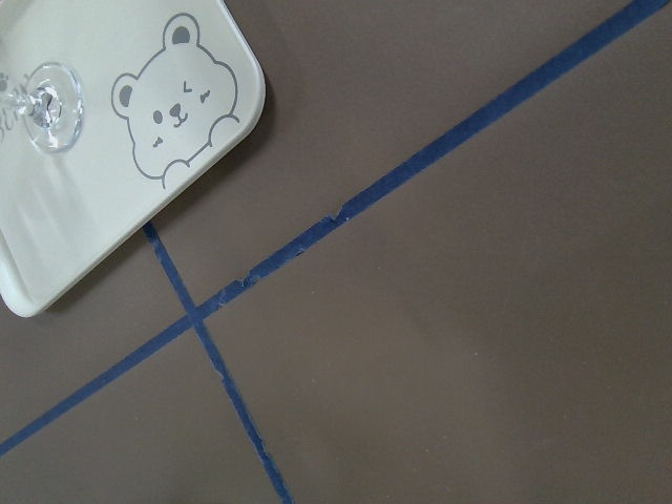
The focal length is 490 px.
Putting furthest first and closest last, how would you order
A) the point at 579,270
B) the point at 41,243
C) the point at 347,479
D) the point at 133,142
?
the point at 41,243
the point at 133,142
the point at 347,479
the point at 579,270

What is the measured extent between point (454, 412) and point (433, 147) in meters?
0.147

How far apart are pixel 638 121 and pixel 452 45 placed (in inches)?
3.83

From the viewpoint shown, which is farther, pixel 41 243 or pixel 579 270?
pixel 41 243

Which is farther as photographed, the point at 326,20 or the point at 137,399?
the point at 137,399

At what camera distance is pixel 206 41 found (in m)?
0.316

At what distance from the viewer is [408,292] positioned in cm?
27.6

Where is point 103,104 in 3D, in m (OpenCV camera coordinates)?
(-0.174, -0.108, 0.360)

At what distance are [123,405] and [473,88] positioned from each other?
1.122 ft

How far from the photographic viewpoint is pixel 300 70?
0.958ft

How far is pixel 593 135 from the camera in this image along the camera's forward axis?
0.231 metres

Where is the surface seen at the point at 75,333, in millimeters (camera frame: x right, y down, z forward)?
(-216, 68, 399)

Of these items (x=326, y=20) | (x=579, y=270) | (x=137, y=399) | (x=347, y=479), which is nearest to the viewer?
(x=579, y=270)

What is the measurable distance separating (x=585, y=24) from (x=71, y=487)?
50.4 centimetres

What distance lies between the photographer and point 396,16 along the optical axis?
10.43 inches

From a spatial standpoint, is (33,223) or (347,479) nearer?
(347,479)

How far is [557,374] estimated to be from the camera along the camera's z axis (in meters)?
0.247

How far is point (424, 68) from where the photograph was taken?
0.261 metres

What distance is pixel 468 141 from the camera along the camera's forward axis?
0.255 meters

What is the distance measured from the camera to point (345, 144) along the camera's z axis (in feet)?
0.931

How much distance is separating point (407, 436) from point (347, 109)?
194 millimetres

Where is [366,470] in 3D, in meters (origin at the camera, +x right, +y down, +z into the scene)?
(0.018, 0.135, 0.297)

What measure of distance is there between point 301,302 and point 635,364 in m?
0.182
